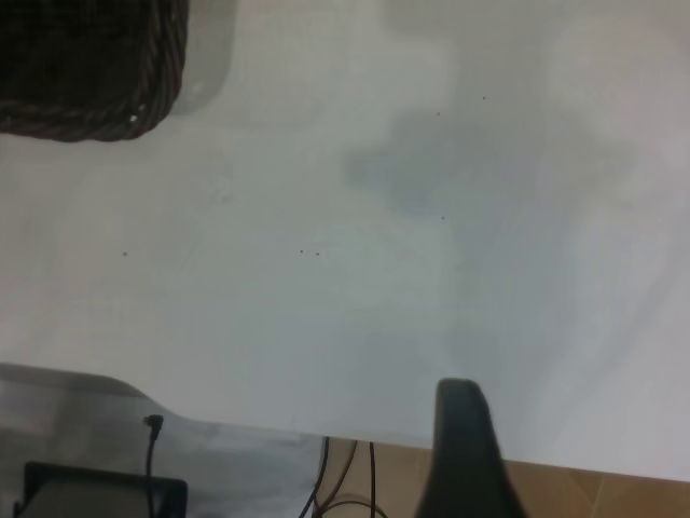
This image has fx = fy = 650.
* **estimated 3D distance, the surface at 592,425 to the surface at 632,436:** 3 centimetres
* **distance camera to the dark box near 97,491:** 81 centimetres
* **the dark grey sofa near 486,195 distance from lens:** no dark grey sofa in this image
